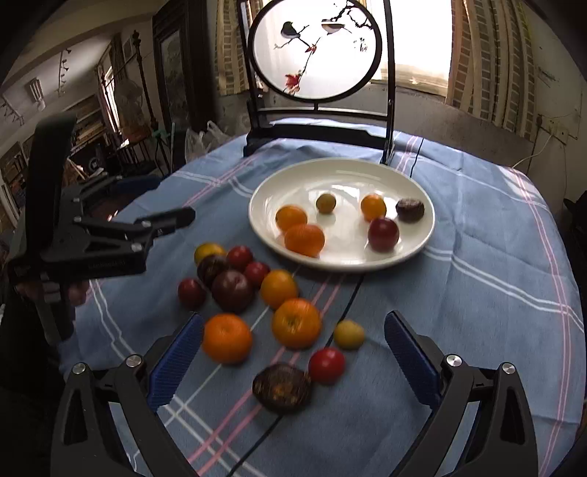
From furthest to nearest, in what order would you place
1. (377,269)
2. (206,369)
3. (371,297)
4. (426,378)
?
(377,269)
(371,297)
(206,369)
(426,378)

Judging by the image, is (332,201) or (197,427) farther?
(332,201)

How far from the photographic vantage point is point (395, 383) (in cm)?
15.3

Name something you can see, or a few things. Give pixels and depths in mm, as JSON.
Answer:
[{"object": "red tomato", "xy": [327, 365], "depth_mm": 155}, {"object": "dark wrinkled fruit", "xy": [281, 387], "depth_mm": 146}, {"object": "counter", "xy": [477, 294], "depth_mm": 198}, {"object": "white plate", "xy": [422, 235], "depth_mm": 241}]

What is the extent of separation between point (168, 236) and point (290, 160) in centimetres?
30.3

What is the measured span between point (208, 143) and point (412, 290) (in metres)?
1.402

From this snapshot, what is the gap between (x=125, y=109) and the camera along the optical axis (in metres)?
1.628

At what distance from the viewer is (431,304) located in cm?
20.2

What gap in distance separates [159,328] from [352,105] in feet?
4.035

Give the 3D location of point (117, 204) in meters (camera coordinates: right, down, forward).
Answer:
(-2.211, -0.558, 2.140)

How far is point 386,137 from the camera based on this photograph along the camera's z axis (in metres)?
0.398

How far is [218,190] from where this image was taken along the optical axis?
37.9cm

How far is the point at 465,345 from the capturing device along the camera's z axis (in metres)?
0.162

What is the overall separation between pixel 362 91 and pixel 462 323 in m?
1.146

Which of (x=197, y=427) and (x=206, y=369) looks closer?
(x=197, y=427)

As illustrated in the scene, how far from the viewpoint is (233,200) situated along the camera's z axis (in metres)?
0.379

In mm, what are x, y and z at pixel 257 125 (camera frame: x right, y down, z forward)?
(-100, -333, 535)

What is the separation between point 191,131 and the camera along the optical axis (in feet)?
3.648
